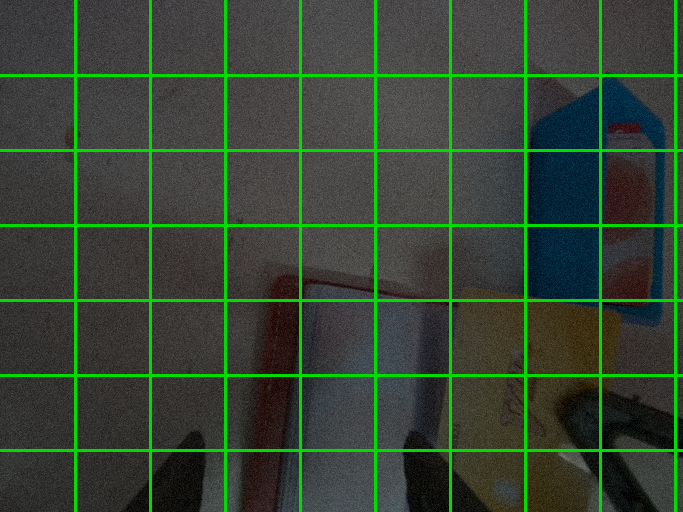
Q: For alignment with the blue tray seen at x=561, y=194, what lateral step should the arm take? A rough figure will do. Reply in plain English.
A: The side offset from the fingertips to the blue tray seen at x=561, y=194 works out to 0.16 meters to the right.
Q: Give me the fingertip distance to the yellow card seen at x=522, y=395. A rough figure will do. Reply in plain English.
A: The yellow card seen at x=522, y=395 lies roughly 0.09 meters from the fingertips.
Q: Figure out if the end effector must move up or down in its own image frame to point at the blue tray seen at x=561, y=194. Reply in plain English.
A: As shown by the wrist cam, the gripper reaches the blue tray seen at x=561, y=194 in aim by moving up.
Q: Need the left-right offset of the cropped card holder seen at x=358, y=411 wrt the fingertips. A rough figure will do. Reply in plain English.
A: The side-to-side move that centers the gripper on the cropped card holder seen at x=358, y=411 is 0.02 meters to the right.
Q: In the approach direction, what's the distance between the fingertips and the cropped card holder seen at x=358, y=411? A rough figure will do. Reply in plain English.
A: To be level with the cropped card holder seen at x=358, y=411, the gripper must still advance 0.03 meters.
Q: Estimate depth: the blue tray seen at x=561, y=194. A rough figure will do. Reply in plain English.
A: The distance between the lens and the blue tray seen at x=561, y=194 is 0.19 meters.
